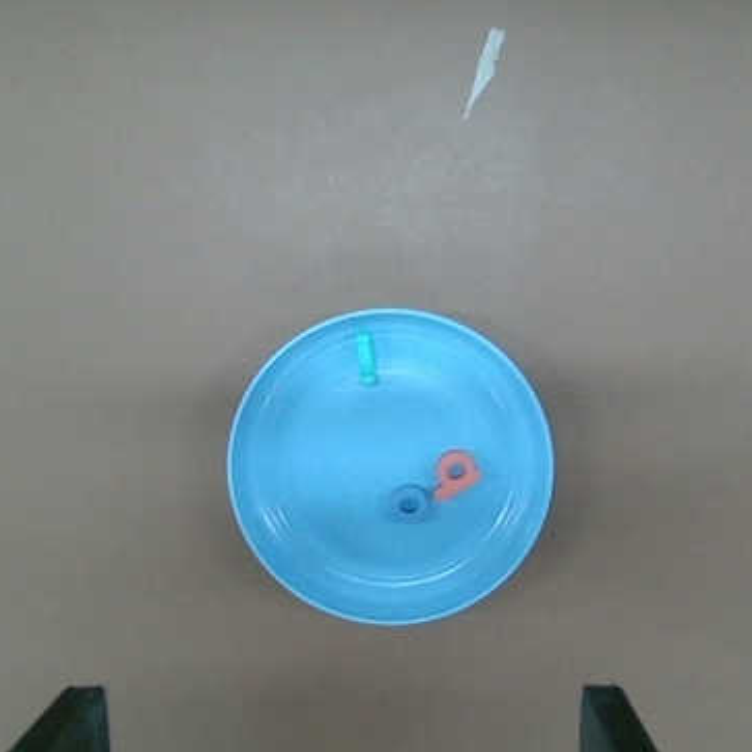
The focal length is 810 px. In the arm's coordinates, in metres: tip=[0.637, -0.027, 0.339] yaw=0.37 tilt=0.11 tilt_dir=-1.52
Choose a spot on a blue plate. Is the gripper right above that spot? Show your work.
Blue plate: at (388, 465)
Where the gripper would land: (399, 397)
Error right in the picture ≈ -0.007 m
Error up in the picture ≈ -0.043 m
Picture right, in the arm's axes = (cos(yaw), sin(yaw)) = (cos(0.37), sin(0.37)) = (0.932, 0.362)
Picture up, in the arm's axes = (-sin(yaw), cos(yaw)) = (-0.362, 0.932)
Move = error right × picture right + error up × picture up = -0.007 × (0.932, 0.362) + (-0.043) × (-0.362, 0.932) = (0.009, -0.043) m
Target = tip + move = (0.637, -0.027) + (0.009, -0.043) = (0.646, -0.070) m
Length of the move = √(0.009² + (-0.043)²) = 0.044 m
Lined up (within 0.02 m)? 0.044 ≥ 0.02, so no
